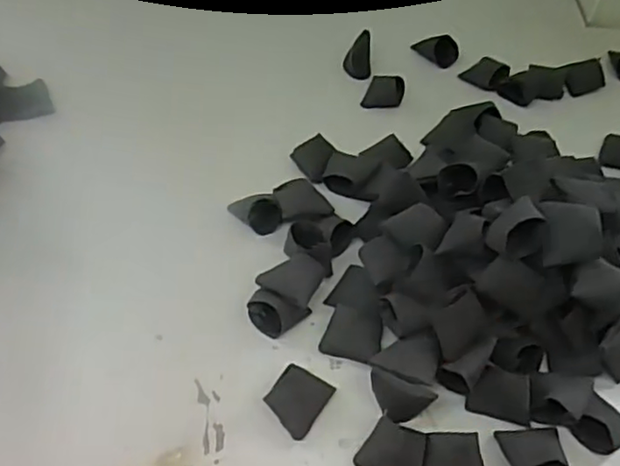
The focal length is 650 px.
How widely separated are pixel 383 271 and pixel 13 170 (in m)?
0.321

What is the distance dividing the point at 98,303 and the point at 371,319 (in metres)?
0.200

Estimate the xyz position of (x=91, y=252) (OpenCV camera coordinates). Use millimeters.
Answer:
(-169, 15, 501)

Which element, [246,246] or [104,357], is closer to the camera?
[104,357]

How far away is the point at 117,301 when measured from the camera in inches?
18.80

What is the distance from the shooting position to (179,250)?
507mm

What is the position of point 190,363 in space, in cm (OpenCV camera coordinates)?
(-8.3, 9.1, 45.1)

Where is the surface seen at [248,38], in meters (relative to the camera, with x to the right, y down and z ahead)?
(-0.066, -0.208, 0.696)

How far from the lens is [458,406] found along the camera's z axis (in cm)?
44.4

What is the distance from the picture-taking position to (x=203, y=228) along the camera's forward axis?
52.2 centimetres

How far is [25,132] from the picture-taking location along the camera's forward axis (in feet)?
1.862

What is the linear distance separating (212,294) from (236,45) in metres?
0.316

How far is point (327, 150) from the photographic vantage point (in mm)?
560

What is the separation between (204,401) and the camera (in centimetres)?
43.4

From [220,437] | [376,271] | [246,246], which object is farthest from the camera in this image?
[246,246]

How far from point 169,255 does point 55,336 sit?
10.1 cm

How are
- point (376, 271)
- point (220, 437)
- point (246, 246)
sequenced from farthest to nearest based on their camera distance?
point (246, 246)
point (376, 271)
point (220, 437)

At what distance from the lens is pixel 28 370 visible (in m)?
0.440

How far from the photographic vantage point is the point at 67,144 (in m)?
0.566

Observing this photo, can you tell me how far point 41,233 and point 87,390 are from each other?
142 mm

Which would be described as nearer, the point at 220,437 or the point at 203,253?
the point at 220,437

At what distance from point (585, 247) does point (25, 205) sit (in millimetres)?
421
